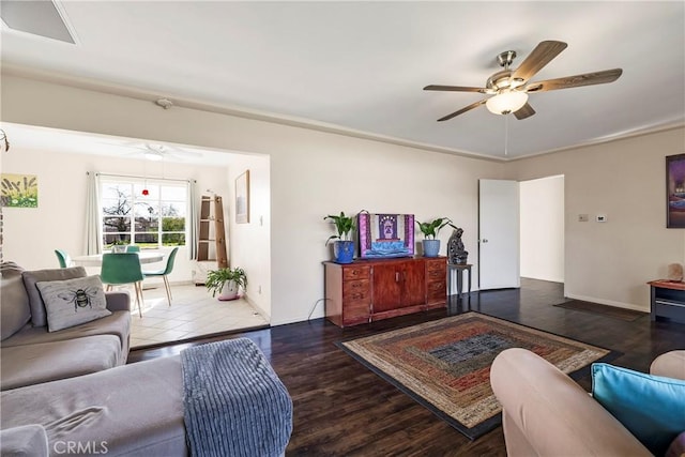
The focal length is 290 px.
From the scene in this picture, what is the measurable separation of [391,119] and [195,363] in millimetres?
3172

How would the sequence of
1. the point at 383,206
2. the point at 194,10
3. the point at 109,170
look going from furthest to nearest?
1. the point at 109,170
2. the point at 383,206
3. the point at 194,10

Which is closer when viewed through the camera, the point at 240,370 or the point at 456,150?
the point at 240,370

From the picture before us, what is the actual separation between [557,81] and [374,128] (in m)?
2.18

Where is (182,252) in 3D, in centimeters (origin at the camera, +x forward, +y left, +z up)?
(603, 335, -49)

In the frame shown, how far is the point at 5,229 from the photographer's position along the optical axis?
15.2ft

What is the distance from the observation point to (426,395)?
6.84 feet

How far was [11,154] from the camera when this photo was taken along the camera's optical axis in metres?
4.59

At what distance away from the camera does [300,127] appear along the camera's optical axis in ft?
12.0

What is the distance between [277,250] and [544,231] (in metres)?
6.14

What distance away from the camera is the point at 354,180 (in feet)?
13.4

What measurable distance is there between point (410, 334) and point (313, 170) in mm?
2320

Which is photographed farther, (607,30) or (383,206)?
(383,206)

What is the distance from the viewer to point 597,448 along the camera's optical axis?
0.73m

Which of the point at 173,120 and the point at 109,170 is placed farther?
the point at 109,170

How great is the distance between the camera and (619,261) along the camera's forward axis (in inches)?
168

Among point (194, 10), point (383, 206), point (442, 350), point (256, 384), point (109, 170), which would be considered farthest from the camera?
point (109, 170)

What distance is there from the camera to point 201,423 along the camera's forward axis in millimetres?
1098

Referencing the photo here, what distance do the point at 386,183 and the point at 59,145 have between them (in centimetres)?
516

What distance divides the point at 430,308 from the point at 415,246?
40.2 inches

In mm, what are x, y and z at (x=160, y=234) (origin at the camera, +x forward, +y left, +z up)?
(5918, 3752, -132)

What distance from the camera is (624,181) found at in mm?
4211

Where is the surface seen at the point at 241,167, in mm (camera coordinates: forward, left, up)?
(5043, 1772, 1069)
